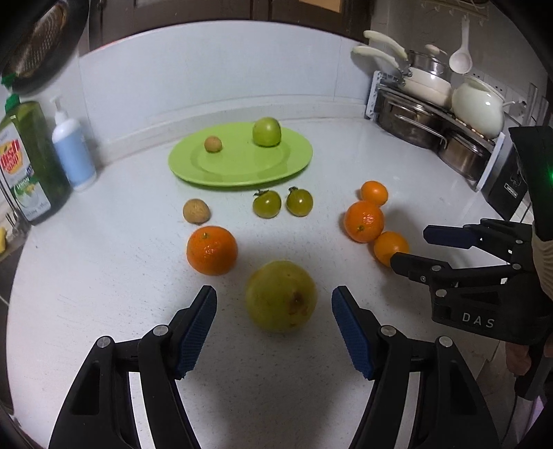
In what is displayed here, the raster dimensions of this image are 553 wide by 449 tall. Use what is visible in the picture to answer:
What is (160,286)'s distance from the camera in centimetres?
16.3

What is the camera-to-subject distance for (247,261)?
0.612 ft

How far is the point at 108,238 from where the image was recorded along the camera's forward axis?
19.4cm

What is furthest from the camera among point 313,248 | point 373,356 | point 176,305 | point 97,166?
point 97,166

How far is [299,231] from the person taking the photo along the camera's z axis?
213 mm

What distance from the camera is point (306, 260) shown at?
190 mm

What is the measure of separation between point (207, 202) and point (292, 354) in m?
0.18

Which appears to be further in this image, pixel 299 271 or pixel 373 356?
pixel 299 271

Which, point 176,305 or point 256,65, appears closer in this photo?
point 176,305

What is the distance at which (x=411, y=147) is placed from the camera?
0.43 meters

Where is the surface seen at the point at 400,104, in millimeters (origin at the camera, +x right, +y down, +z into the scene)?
(324, -335, 397)

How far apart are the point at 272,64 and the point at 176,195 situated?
35.7 centimetres

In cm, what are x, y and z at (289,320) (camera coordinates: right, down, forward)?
(0.9, 5.0, 11.6)

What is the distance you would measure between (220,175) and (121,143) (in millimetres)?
261

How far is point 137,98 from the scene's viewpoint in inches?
10.99

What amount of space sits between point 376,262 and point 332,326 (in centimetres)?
8.2

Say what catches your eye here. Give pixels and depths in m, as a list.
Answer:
- yellow-green fruit [281,296]: 0.117 m

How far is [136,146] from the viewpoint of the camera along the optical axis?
0.34m
